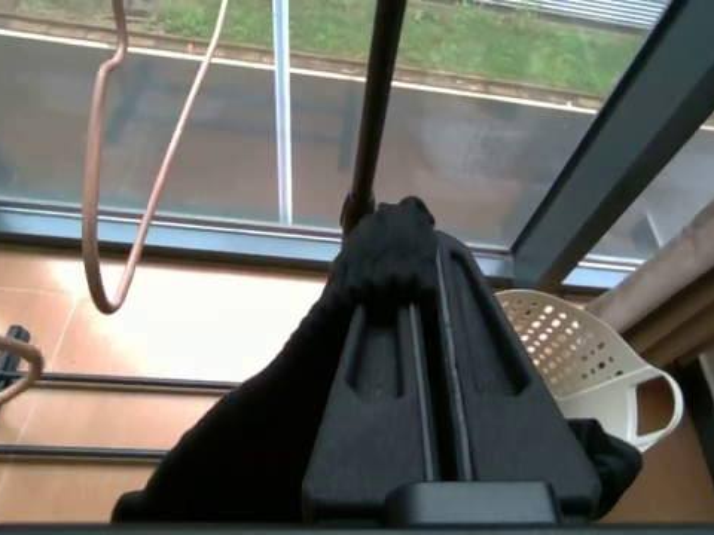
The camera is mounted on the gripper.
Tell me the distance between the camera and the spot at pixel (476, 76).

91 cm

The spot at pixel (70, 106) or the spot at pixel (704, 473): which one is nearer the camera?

the spot at pixel (70, 106)

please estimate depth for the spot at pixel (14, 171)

125 cm

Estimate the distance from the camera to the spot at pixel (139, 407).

113 cm

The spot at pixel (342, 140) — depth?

109 cm

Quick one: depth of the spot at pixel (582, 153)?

102 cm

